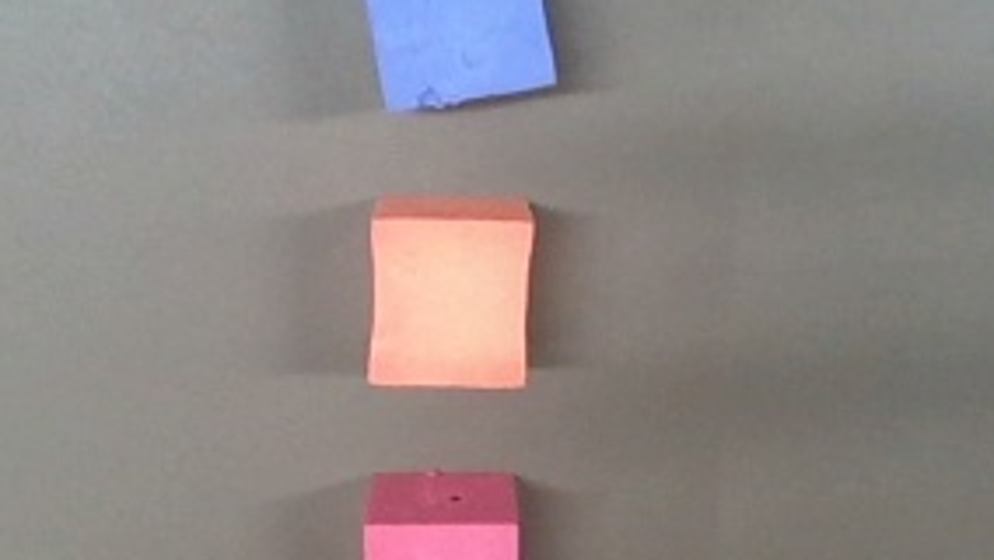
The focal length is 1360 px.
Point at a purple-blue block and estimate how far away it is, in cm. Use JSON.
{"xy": [456, 8], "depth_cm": 47.5}
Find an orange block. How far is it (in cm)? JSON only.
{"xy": [449, 253], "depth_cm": 49.9}
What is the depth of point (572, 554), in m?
0.589
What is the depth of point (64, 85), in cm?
53.9
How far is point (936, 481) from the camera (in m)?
0.582
